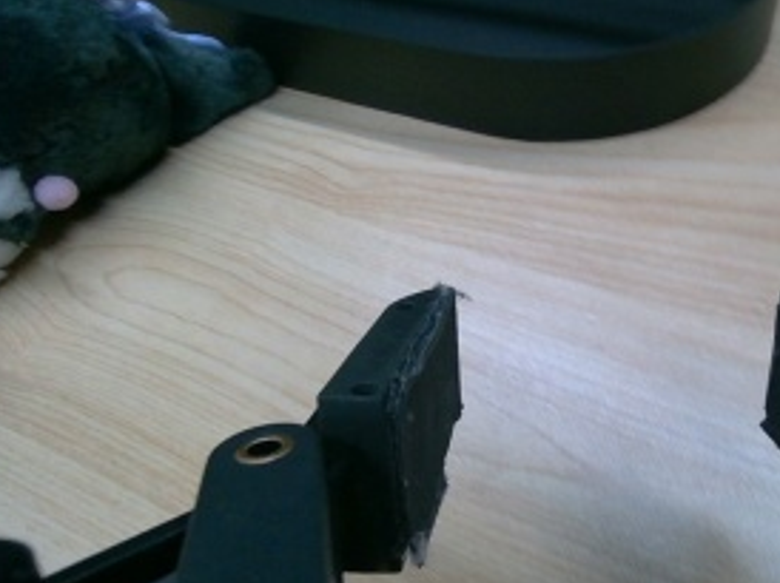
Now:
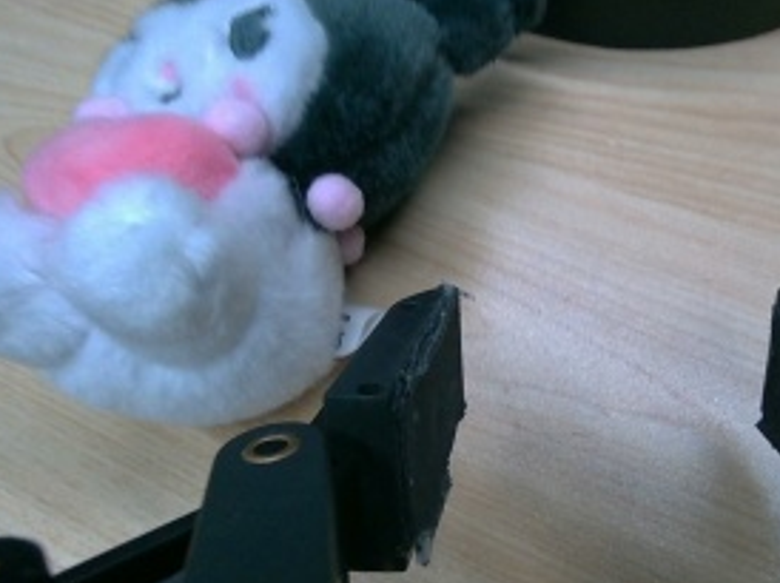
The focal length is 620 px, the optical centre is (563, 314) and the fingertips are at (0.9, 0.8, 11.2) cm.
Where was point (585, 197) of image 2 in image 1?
[497, 275]
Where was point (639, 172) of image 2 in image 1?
[547, 251]
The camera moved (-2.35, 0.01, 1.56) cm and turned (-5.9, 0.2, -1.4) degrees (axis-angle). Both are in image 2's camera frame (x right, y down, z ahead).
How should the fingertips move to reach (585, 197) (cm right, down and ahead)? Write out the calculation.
In image 1: (497, 275)
Lens distortion: small
With the camera's turn undone = (497, 275) rotated by (5.9, -0.2, 1.4) degrees = (496, 209)
Shift in x = 496 - 585 = -89 px
Pixels from centre = 496 - 563 = -67 px
Depth = (focal length × move right - pixels from centre × move ahead) / shift = (620 × (-2.35) - (-67) × 1.56) / (-89) = (-1457 - (-104.52)) / (-89) = -1352.48 / (-89) = 15.2 cm
Right of the camera = (x - centre x) × depth / focal length = (585 - 563) × 15.2 / 620 = 0.5 cm
Down from the camera = (y - centre y) × depth / focal length = (197 - 314) × 15.2 / 620 = -2.9 cm
From the fingertips = (right, down, depth) - fingertips = (0.5, -2.9, 15.2) - (0.9, 0.8, 11.2) = (-0.4, -3.7, 4.0) cm
Between the fingers? no
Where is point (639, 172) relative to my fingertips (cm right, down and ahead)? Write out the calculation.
In image 1: (547, 251)
Lens distortion: small
With the camera's turn undone = (547, 251) rotated by (5.9, -0.2, 1.4) degrees = (547, 185)
Shift in x = 547 - 639 = -92 px
Pixels from centre = 547 - 563 = -16 px
Depth = (focal length × move right - pixels from centre × move ahead) / shift = (620 × (-2.35) - (-16) × 1.56) / (-92) = (-1457 - (-24.96)) / (-92) = -1432.04 / (-92) = 15.6 cm
Right of the camera = (x - centre x) × depth / focal length = (639 - 563) × 15.6 / 620 = 1.9 cm
Down from the camera = (y - centre y) × depth / focal length = (172 - 314) × 15.6 / 620 = -3.6 cm
From the fingertips = (right, down, depth) - fingertips = (1.9, -3.6, 15.6) - (0.9, 0.8, 11.2) = (1.0, -4.4, 4.4) cm
Between the fingers? no
